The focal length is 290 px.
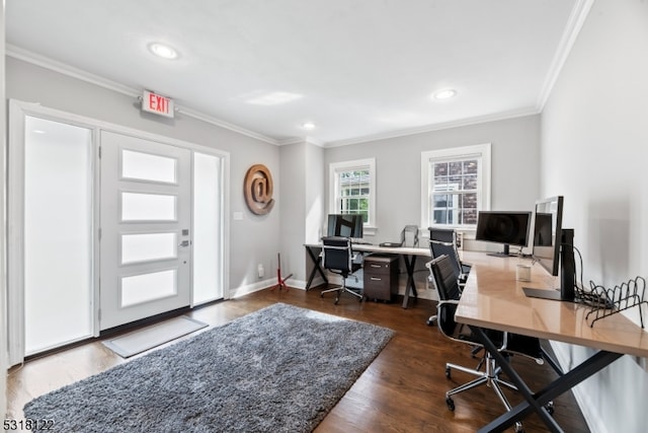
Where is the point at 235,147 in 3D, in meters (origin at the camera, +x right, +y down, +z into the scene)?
(-1.28, -1.00, 4.27)

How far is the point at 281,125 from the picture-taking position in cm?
419

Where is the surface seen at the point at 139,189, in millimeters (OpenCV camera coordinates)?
(-1984, -294, 3164)

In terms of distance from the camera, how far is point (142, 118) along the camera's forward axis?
319cm

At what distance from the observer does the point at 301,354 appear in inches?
101

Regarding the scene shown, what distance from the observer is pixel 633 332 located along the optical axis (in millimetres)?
1235

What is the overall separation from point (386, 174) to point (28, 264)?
13.8 ft

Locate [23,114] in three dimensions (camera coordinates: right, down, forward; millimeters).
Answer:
(-2442, -832, 2396)

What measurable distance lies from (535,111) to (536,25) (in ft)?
5.79

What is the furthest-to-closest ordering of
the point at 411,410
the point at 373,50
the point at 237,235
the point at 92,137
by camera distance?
the point at 237,235
the point at 92,137
the point at 373,50
the point at 411,410

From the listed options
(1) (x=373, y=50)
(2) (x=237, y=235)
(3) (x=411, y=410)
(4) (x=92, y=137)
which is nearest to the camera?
(3) (x=411, y=410)

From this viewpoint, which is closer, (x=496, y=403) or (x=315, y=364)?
(x=496, y=403)

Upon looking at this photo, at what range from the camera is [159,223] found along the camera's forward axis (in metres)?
3.36

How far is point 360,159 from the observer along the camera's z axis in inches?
190

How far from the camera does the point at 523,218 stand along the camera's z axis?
3.03 meters

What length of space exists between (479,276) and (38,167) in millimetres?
3775

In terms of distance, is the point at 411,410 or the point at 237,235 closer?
the point at 411,410

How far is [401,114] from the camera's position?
12.2 ft

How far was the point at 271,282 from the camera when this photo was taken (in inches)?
192

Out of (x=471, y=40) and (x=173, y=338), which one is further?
(x=173, y=338)

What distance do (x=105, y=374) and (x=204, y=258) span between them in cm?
181

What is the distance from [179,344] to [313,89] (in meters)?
2.80

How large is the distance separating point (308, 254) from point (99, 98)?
10.6ft
